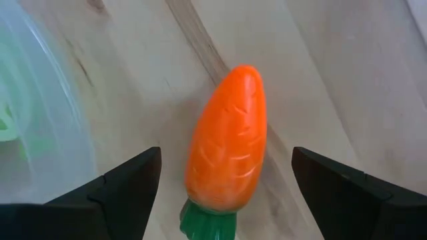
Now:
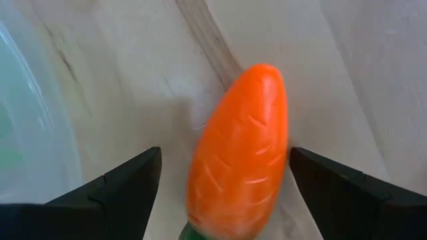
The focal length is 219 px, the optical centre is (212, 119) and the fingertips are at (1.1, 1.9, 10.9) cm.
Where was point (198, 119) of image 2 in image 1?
[195, 114]
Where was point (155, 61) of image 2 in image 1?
[159, 67]
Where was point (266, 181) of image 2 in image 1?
[249, 157]
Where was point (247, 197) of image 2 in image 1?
[233, 170]
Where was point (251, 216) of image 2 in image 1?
[238, 186]
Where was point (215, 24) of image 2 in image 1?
[208, 34]
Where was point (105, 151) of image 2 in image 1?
[116, 145]
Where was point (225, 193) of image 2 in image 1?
[216, 168]
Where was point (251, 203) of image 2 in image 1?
[238, 175]
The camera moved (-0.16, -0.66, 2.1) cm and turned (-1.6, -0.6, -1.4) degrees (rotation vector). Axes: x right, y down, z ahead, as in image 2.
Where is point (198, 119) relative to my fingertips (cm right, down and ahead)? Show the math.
Same point in image 1: (195, 114)
Lens distortion: small, but the point shifts too little to triangulate reliably
Estimated depth ≈ 11.1 cm
Right of the camera = (x − centre x) × depth ÷ focal length = (198 − 212) × 11.1 ÷ 219 = -0.7 cm
Down from the camera = (y − centre y) × depth ÷ focal length = (119 − 119) × 11.1 ÷ 219 = 0.0 cm
From the fingertips = (right, down, depth) − fingertips = (-0.7, 0.0, 11.1) − (1.1, 1.9, 10.9) = (-1.8, -1.9, 0.2) cm
If I closed now, would that point be between the fingertips? maybe
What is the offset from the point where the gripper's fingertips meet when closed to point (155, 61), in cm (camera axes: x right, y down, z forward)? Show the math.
Same point in image 1: (159, 67)
Lens distortion: small
Corrected for the turn = (159, 67) rotated by (1.6, 0.6, 1.4) degrees = (162, 59)
Shift in x = 162 − 155 = 7 px, too small to triangulate
Estimated depth ≈ 10.6 cm
Right of the camera = (x − centre x) × depth ÷ focal length = (155 − 212) × 10.6 ÷ 219 = -2.8 cm
Down from the camera = (y − centre y) × depth ÷ focal length = (61 − 119) × 10.6 ÷ 219 = -2.8 cm
From the fingertips = (right, down, depth) − fingertips = (-2.8, -2.8, 10.6) − (1.1, 1.9, 10.9) = (-3.9, -4.7, -0.3) cm
If I closed now, would that point be between the fingertips? no
